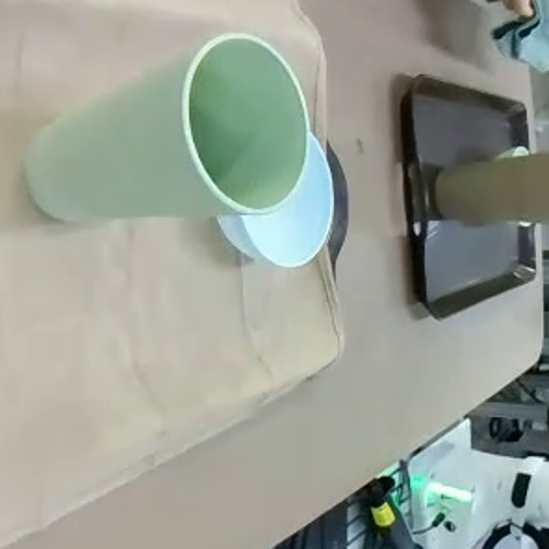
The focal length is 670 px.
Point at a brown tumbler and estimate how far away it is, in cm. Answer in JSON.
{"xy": [533, 186], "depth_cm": 70.9}
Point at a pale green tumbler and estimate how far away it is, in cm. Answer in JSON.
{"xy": [130, 138], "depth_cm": 28.6}
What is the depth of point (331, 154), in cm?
57.8
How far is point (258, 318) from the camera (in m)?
0.54
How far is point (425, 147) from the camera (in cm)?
77.6
